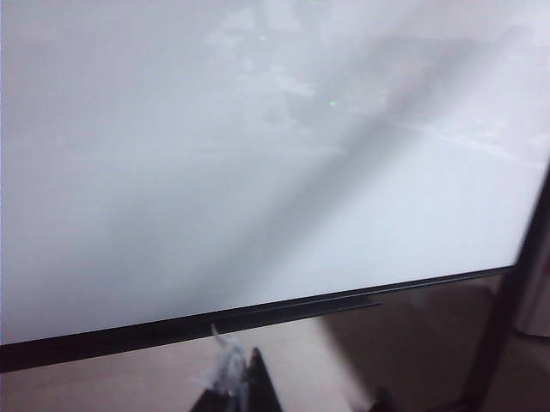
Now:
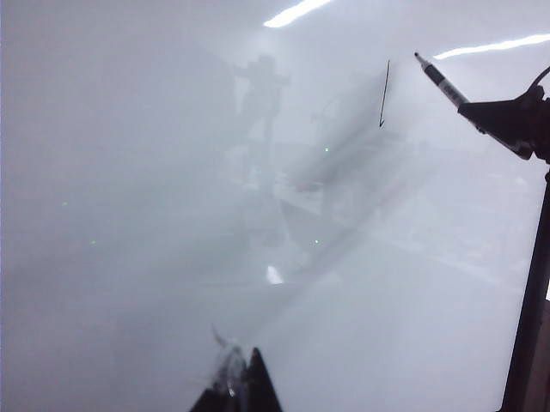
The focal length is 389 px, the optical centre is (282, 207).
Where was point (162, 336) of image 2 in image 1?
[137, 128]
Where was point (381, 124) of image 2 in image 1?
out of view
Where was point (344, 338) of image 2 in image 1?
[355, 162]
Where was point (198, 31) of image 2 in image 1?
out of view
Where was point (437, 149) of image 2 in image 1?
out of view
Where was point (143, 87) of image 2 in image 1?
out of view
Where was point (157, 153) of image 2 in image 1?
out of view
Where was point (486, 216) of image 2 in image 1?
[534, 26]
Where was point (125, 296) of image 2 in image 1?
[81, 64]
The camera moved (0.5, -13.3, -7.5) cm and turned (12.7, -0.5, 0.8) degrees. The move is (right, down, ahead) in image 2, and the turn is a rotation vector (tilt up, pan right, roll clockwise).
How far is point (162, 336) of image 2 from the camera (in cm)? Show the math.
In image 1: (137, 128)
Lens distortion: small
Corrected for the turn = (137, 128) rotated by (-12.7, 0.5, -0.8) degrees = (143, 217)
Shift in y = 217 - 336 = -119 px
Pixels from centre = 217 - 207 = 10 px
Depth = (focal length * move down - pixels from centre * move ahead) / shift = (389 * (-13.3) - 10 * (-7.5)) / (-119) = (-5173.7 - (-75)) / (-119) = -5098.7 / (-119) = 42.8 cm
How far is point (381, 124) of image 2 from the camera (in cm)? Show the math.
In image 1: out of view, so can't triangulate
Estimated depth: about 48.6 cm
